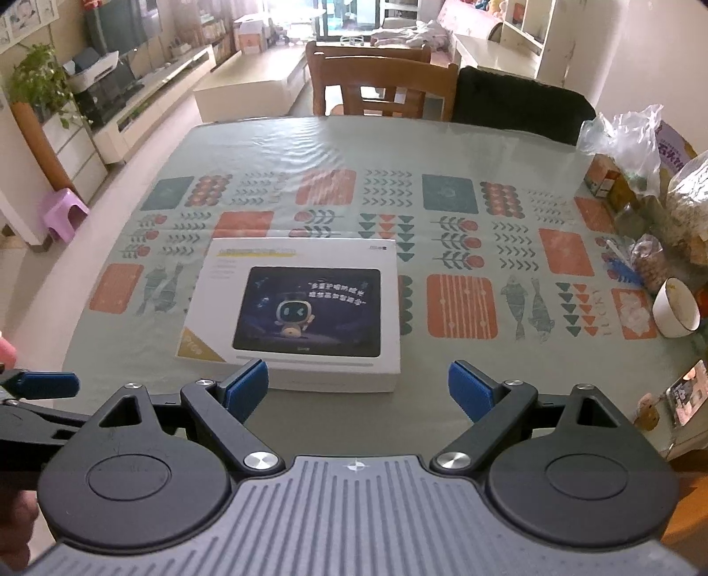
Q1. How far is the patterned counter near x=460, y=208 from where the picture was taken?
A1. 55.3 centimeters

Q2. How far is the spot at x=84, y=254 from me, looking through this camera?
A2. 150.0 centimeters

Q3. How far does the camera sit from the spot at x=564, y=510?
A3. 3.7 centimeters

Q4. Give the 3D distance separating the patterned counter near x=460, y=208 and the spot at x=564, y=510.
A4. 56.4 centimeters

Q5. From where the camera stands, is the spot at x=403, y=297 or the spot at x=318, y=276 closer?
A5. the spot at x=318, y=276

